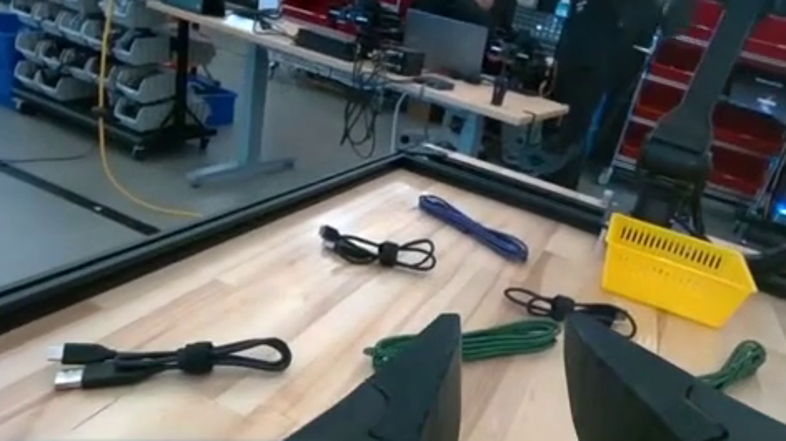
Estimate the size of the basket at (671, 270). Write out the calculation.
Actual size ≈ 14.2 cm
Opposite edges: (606, 251), (748, 296)
Size in the image = √((748 - 606)² + (296 - 251)²) = 149 px
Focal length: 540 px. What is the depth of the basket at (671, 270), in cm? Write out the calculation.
Depth = focal length · actual size / size in the image = 540 · 14.2 / 149 = 51.5 cm
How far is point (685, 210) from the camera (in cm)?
70.0
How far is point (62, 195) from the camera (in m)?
2.297
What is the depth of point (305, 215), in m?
0.573
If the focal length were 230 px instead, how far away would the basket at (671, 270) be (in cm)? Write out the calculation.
Depth = focal length · actual size / size in the image = 230 · 14.2 / 149 = 21.9 cm
